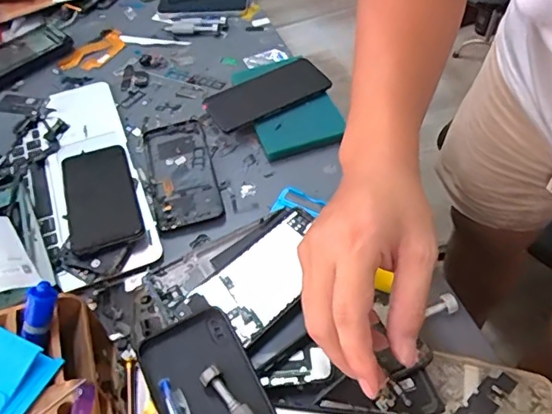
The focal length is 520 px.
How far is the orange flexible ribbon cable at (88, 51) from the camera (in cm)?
79.7
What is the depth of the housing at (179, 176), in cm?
62.0
